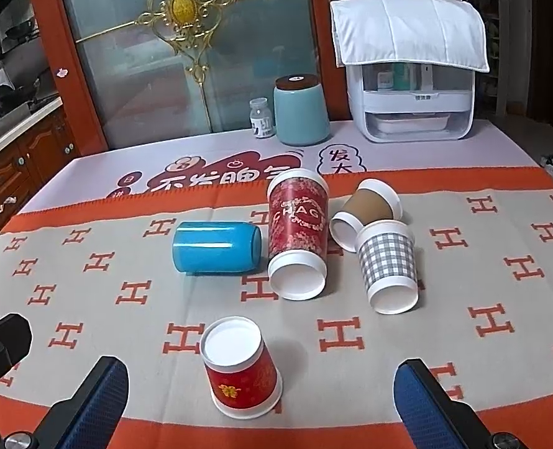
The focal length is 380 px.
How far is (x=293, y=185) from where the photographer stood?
0.50 metres

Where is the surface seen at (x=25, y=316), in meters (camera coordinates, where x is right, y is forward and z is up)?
(-0.380, 0.476, -0.130)

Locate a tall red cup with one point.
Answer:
(297, 233)

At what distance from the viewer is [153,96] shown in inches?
37.29

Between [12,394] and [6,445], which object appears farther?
[12,394]

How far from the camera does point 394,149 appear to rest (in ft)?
2.45

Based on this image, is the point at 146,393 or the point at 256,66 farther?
the point at 256,66

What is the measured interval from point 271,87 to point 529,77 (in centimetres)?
301.8

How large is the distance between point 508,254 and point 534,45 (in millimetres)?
3174

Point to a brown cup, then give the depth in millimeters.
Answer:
(366, 213), 477 millimeters

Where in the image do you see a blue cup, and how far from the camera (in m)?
[218, 246], 0.467 m

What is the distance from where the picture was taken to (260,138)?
0.87 m

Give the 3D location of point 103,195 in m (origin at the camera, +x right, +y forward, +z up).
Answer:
(-0.367, 0.755, 0.067)

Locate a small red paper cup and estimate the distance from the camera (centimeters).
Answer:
(242, 367), 29.3 centimeters

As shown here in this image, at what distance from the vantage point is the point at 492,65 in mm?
2726

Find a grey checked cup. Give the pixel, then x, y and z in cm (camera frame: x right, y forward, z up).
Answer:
(388, 266), at (11.8, 38.7, -4.3)

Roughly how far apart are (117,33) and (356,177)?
0.71m

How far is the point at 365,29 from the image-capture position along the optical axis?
0.63 metres

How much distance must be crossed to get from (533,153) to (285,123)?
2315 millimetres

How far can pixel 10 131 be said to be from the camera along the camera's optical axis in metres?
1.55

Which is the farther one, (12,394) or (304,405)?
(12,394)

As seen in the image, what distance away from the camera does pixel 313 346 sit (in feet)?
1.26
